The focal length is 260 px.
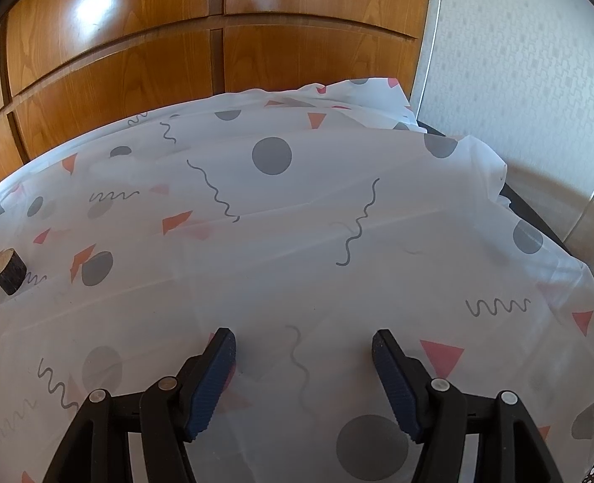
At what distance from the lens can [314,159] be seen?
0.191 metres

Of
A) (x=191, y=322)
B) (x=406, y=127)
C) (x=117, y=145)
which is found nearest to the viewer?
(x=191, y=322)

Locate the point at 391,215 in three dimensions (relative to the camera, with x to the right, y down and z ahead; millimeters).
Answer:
(70, -20, 182)

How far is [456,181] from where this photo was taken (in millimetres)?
180

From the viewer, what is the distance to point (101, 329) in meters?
0.112

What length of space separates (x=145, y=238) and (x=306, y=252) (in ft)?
0.384

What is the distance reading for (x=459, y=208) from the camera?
0.610ft

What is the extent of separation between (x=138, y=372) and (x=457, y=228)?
9.47 inches

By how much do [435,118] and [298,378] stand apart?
1.749 ft

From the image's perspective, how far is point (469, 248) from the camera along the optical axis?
0.169 m

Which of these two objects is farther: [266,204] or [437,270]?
[266,204]

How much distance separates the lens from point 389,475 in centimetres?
7.0

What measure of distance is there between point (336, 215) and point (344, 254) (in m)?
0.037

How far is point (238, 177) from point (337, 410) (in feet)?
0.586

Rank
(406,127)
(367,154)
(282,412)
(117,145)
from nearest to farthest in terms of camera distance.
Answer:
(282,412) < (367,154) < (117,145) < (406,127)

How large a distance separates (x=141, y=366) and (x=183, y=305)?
0.042m

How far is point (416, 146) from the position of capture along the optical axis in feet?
0.583

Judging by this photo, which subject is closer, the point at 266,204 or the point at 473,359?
the point at 473,359

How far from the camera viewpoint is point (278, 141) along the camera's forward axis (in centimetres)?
19.0

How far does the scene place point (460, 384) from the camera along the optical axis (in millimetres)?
99

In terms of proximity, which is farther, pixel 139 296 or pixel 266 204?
pixel 266 204

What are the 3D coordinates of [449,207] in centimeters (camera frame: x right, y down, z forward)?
(12.8, -3.1, 18.8)

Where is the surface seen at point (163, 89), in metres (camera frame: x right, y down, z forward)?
(-0.207, -0.241, 0.309)
